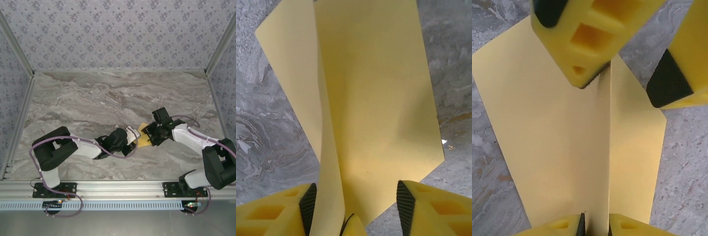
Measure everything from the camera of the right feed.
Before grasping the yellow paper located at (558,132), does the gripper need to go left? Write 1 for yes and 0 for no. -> 1
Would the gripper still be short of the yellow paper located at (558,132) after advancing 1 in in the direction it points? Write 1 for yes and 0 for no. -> 1
